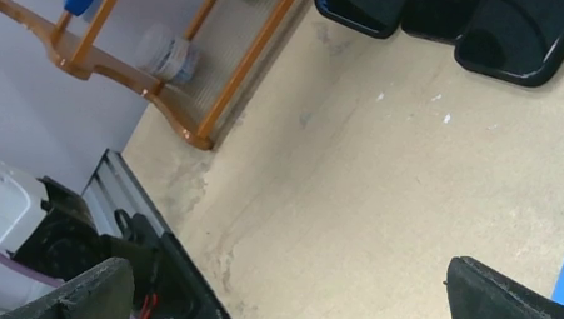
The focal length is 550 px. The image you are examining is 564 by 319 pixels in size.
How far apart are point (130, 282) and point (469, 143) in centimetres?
27.0

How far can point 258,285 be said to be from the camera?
45.8cm

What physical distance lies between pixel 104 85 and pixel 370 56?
1.451 feet

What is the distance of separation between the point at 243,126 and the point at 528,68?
0.999ft

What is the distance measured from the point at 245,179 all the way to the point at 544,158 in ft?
0.946

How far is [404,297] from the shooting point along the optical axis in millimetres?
347

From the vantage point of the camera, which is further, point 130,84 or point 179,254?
point 130,84

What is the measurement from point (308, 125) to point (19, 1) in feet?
1.383

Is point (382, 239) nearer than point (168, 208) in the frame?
Yes

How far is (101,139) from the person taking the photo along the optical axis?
79.6cm

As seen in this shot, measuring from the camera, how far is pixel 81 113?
770 millimetres

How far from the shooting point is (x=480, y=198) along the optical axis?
0.334 meters

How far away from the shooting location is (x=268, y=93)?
55.9 centimetres

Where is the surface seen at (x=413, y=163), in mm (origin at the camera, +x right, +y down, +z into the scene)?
(93, 3, 385)

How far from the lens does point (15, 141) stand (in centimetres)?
74.6

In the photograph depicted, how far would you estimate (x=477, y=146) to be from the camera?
13.85 inches

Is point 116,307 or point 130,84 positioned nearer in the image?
point 116,307

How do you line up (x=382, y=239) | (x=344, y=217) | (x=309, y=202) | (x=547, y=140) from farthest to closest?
(x=309, y=202) → (x=344, y=217) → (x=382, y=239) → (x=547, y=140)

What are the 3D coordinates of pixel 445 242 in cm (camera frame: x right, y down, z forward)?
(10.4, 5.3, 34.0)

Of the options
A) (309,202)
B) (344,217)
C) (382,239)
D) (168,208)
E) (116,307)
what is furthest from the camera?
(168,208)

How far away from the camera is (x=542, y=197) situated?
306 millimetres

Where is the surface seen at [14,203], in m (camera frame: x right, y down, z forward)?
(-0.223, 0.037, 0.454)

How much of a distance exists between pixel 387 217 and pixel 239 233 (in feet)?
0.552
